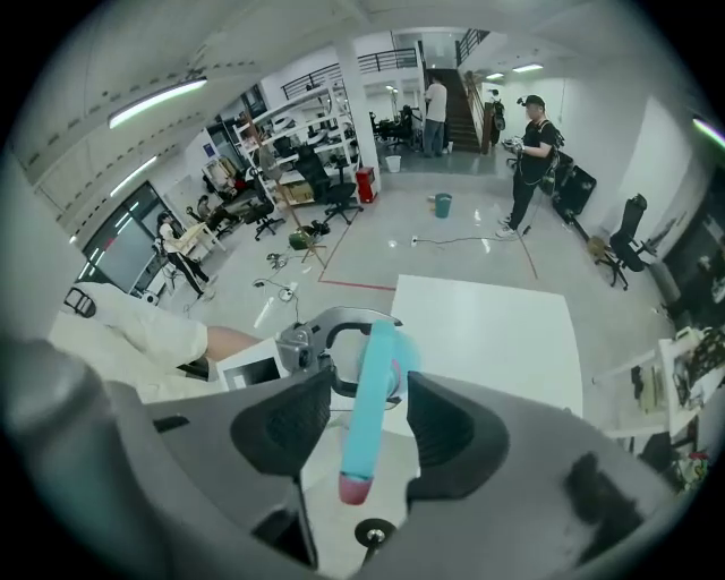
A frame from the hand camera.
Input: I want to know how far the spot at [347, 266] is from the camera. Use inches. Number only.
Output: 81.3
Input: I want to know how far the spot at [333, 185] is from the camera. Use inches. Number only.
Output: 102.1
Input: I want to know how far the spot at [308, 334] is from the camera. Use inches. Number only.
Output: 7.6
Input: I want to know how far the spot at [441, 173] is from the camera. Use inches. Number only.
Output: 112.6
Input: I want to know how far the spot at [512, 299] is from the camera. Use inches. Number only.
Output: 23.7
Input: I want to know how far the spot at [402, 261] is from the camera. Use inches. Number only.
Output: 77.0
